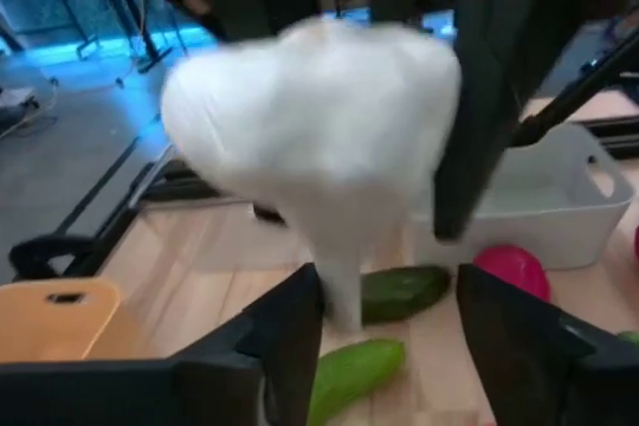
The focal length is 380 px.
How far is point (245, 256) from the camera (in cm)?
42.9
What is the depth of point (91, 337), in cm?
36.3
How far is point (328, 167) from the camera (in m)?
0.067
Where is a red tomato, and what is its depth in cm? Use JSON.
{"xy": [507, 260], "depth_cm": 29.7}
